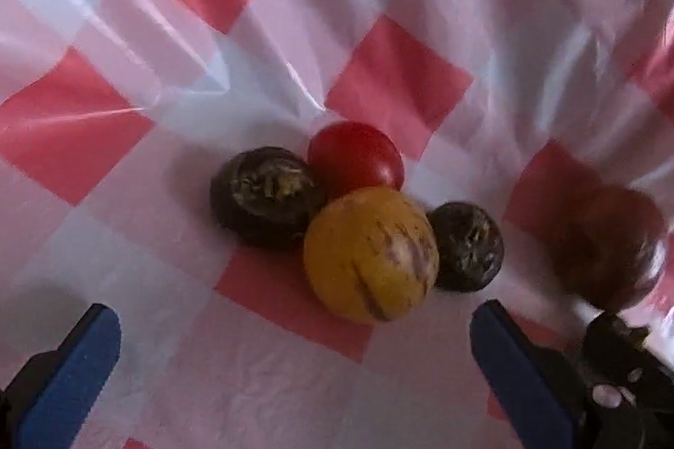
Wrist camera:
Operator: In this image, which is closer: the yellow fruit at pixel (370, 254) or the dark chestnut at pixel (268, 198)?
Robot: yellow fruit
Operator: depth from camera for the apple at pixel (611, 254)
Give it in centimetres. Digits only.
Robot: 16.3
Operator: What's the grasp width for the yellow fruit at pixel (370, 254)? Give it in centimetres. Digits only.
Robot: 4.2
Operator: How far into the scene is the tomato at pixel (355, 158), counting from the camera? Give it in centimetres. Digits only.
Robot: 15.8
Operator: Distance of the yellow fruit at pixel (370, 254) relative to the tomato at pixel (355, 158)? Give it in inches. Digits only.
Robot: 1.9
